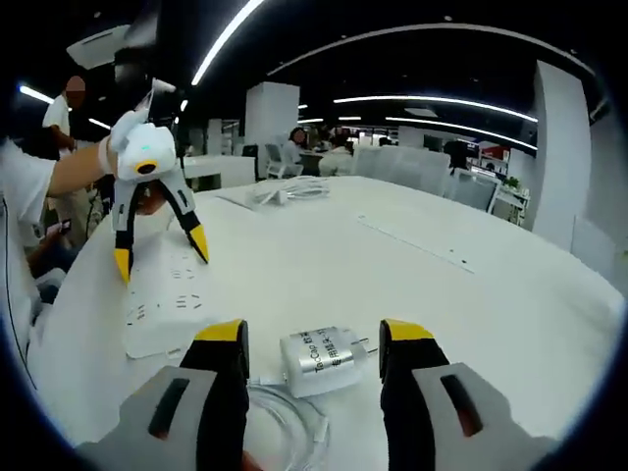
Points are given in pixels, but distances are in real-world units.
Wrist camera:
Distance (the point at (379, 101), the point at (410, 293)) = 530 cm
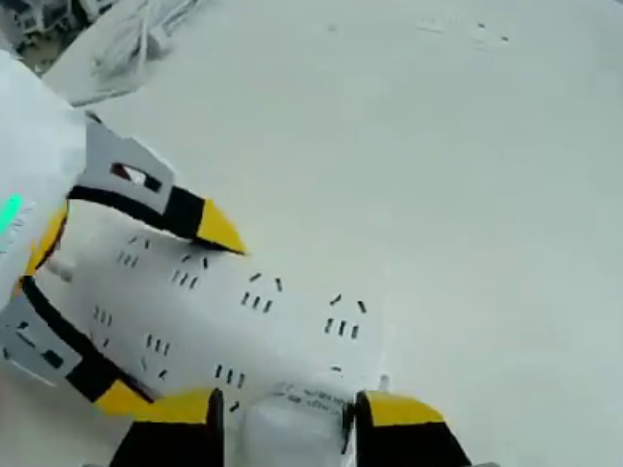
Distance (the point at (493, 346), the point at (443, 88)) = 21 cm
